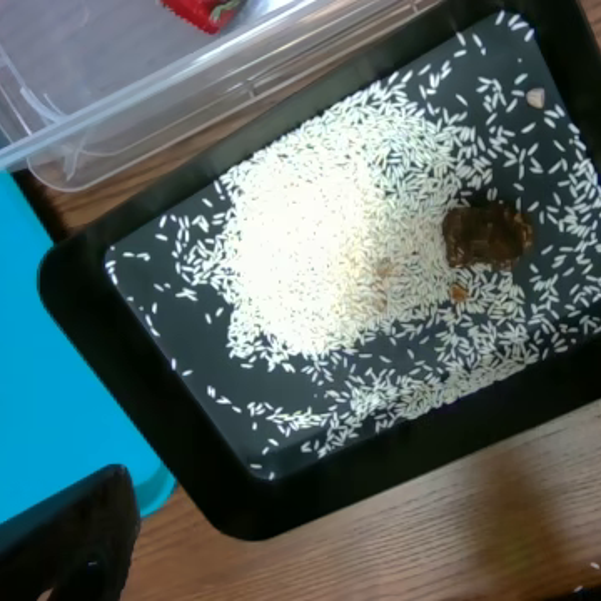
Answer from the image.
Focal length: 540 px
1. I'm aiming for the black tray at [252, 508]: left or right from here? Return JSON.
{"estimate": "left"}
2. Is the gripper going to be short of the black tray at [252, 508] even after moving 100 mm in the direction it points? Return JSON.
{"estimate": true}
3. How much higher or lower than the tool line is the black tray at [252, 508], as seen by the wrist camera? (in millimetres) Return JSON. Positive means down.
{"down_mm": 172}
